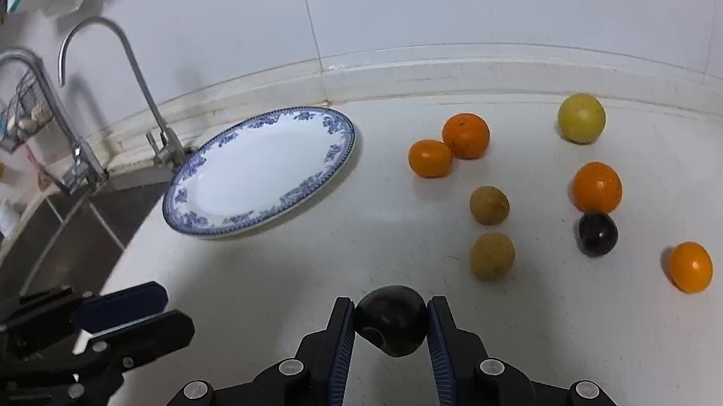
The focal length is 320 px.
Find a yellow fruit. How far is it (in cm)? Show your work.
Location: (489, 202)
Edge pixels: (469, 205), (509, 205)
Span in the image = 509 - 469 = 40 px
Real span: about 2.7 cm
Distance from the camera = focal length * real span / span in the image = 320 * 2.7 / 40 = 21.6 cm
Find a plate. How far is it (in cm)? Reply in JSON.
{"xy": [270, 162], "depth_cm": 31.4}
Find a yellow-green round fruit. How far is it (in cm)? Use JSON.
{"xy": [582, 117], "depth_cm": 25.1}
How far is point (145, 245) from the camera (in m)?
0.26
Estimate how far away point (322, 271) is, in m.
0.21
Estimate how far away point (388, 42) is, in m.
0.35
